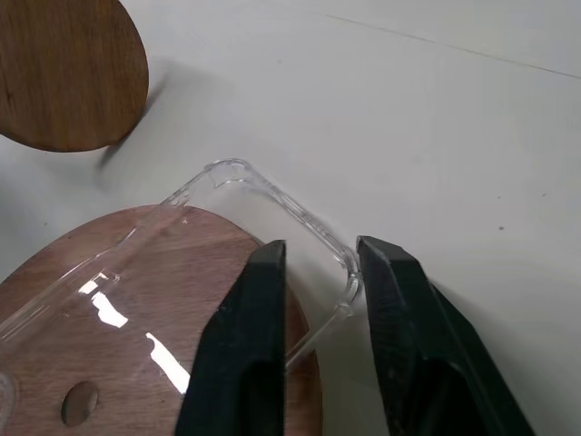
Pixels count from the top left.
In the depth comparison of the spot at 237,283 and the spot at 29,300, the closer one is the spot at 237,283.
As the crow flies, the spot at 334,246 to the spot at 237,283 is 5.6 cm.
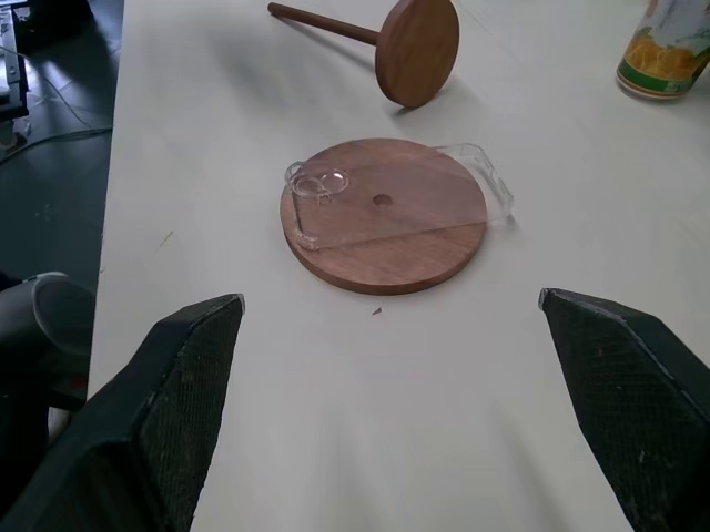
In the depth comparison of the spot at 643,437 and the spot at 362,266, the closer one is the spot at 643,437.
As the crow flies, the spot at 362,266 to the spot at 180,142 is 20.3 cm.
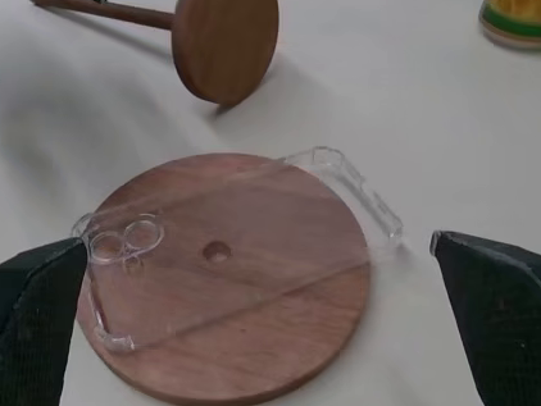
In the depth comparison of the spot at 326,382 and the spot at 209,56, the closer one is the spot at 326,382.
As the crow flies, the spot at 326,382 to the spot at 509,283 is 14.1 cm.
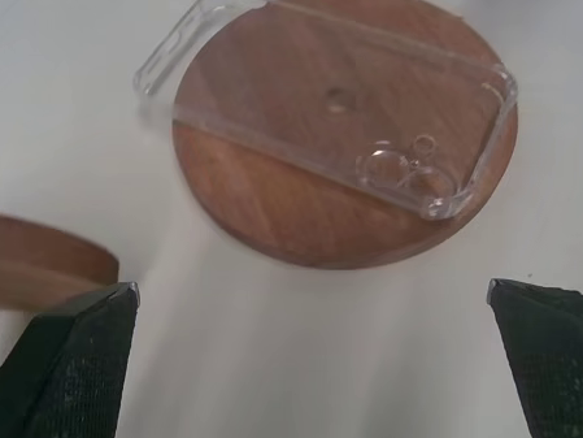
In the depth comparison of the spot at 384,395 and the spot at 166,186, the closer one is the spot at 384,395.
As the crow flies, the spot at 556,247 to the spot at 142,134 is 17.9 cm.
